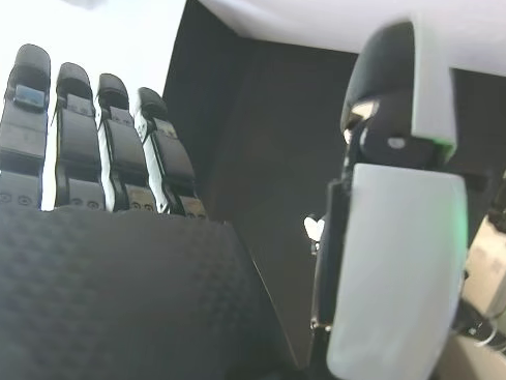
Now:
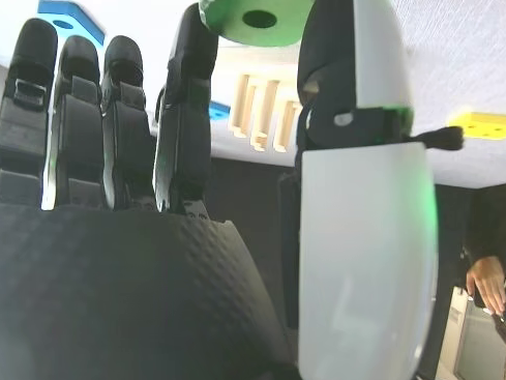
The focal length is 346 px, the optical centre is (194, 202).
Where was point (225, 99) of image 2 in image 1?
out of view
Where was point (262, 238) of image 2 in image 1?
[297, 125]
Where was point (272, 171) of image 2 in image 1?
[317, 55]
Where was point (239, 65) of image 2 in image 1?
out of view
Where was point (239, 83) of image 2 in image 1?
out of view
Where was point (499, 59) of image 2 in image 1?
out of view
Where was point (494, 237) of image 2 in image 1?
out of view
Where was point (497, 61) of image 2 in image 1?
out of view
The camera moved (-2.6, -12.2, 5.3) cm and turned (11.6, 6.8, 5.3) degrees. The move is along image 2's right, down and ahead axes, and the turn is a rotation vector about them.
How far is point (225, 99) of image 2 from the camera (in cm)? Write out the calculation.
In image 1: out of view, so can't triangulate
Estimated depth ≈ 36.2 cm
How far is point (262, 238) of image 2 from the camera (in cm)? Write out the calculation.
In image 1: (297, 125)
Lens distortion: small
With the camera's turn undone = (297, 125) rotated by (-11.6, -6.8, -5.3) degrees = (248, 191)
Shift in y = 191 − 238 = -47 px
Pixels from centre = 191 − 202 = -11 px
Depth = (focal length × move down − pixels from centre × move ahead) ÷ shift = (346 × (-12.2) − (-11) × 5.3) ÷ (-47) = (-4221.2 − (-58.3)) ÷ (-47) = -4162.9 ÷ (-47) = 88.6 cm
